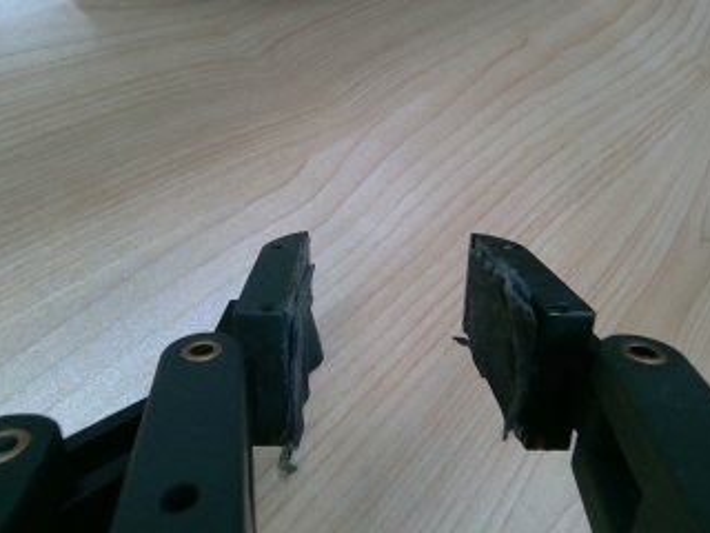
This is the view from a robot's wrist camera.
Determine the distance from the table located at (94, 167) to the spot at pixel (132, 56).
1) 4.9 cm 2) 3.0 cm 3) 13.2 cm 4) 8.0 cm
1) 4.9 cm
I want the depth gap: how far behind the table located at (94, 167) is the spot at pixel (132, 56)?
2.2 cm.
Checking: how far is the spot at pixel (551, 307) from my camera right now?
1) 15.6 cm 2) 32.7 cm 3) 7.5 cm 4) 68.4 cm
3) 7.5 cm
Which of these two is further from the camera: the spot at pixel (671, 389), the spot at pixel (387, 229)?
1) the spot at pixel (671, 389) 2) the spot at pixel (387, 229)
2) the spot at pixel (387, 229)
